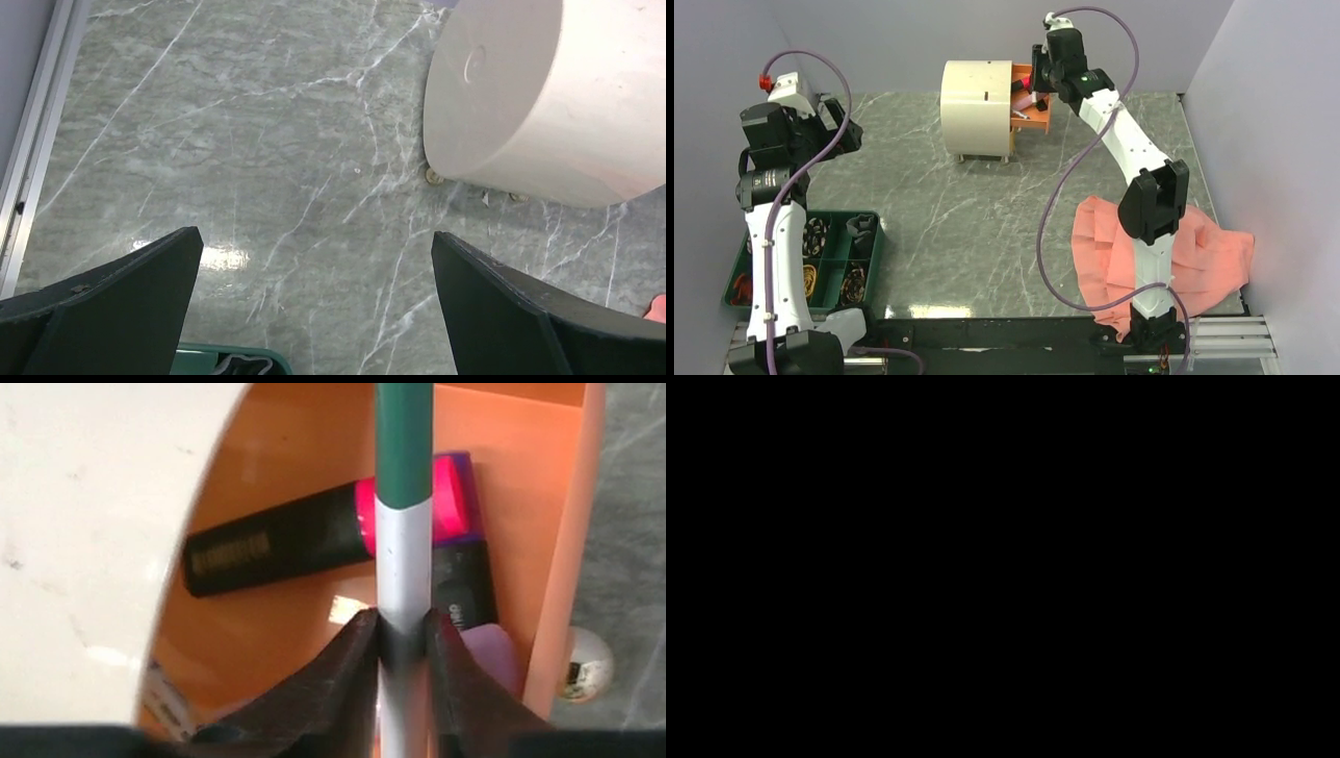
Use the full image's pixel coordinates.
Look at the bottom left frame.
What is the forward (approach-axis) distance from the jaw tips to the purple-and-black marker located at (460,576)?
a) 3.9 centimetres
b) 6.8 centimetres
a) 3.9 centimetres
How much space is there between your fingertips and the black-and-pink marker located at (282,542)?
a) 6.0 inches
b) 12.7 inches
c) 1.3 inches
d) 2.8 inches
d) 2.8 inches
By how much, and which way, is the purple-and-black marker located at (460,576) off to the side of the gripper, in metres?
right by 0.017 metres
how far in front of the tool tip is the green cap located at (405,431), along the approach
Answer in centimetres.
1.1 centimetres
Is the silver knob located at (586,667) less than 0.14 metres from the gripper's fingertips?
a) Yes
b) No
a) Yes
